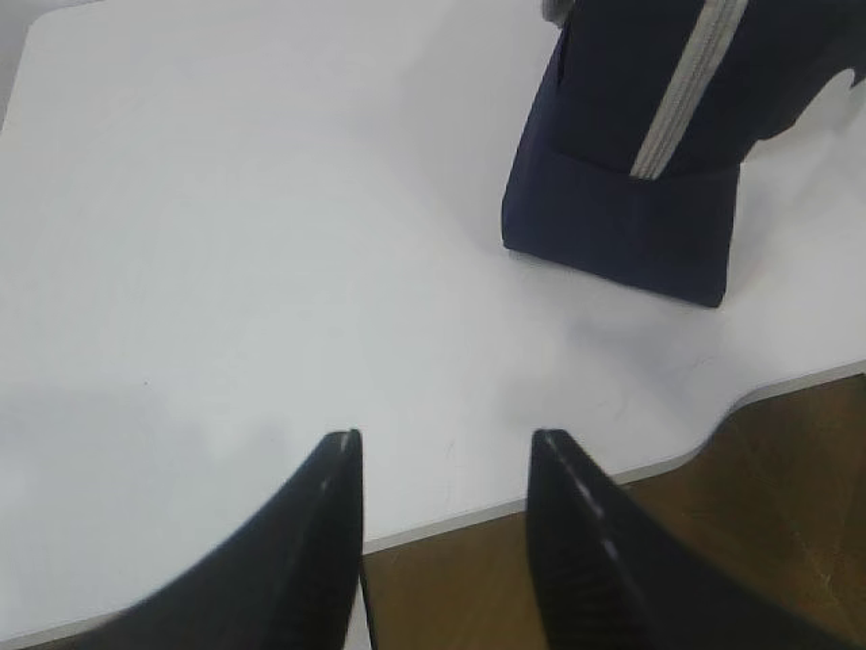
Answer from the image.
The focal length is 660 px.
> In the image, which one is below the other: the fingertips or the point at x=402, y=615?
In the image, the point at x=402, y=615 is below the fingertips.
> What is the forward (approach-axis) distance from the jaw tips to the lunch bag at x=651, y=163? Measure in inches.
Something like 9.0 inches.
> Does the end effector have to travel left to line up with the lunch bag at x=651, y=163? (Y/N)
N.
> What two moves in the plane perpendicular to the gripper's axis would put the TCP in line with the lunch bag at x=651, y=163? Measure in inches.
Go 4.0 inches to the right and 0.9 inches up.
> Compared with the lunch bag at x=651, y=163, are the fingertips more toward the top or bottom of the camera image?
The fingertips are nearer the bottom of the camera image than the lunch bag at x=651, y=163.
